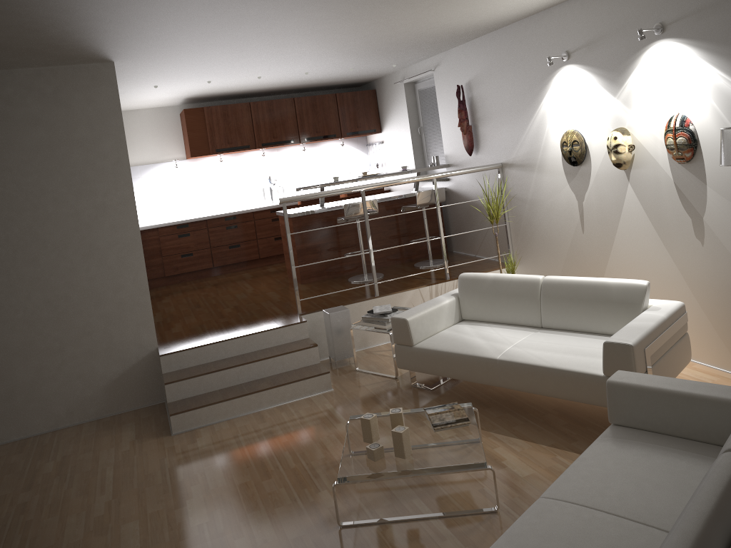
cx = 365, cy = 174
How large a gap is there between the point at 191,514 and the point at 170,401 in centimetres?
141

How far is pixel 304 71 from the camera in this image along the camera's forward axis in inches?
280

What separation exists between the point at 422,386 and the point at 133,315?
2.38m

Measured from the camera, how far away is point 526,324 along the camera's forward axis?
451 cm

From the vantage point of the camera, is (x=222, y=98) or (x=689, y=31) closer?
(x=689, y=31)

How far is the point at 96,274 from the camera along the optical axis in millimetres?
4967

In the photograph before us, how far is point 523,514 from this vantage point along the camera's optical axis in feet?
7.68

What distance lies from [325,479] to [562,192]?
3209 mm

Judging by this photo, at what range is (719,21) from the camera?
3894 millimetres

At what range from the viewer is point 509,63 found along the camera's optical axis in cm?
598

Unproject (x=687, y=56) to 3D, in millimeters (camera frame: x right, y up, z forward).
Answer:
(2135, 777, 4141)

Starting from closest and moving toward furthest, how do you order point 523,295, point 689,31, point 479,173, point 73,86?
point 689,31
point 523,295
point 73,86
point 479,173

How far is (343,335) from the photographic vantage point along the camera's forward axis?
17.6ft

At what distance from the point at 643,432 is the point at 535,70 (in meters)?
3.53

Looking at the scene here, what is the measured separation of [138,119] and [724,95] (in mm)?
7040

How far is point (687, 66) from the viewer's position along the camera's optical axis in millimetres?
4155

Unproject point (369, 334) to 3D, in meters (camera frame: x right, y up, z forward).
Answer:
(0.04, -1.49, 5.79)

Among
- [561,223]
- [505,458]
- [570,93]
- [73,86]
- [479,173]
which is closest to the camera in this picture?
[505,458]

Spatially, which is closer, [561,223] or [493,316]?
[493,316]

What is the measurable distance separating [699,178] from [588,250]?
52.5 inches

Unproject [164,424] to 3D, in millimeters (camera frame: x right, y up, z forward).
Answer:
(-1494, -1866, 4648)

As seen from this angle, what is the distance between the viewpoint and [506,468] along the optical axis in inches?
133

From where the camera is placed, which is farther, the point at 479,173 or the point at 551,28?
the point at 479,173
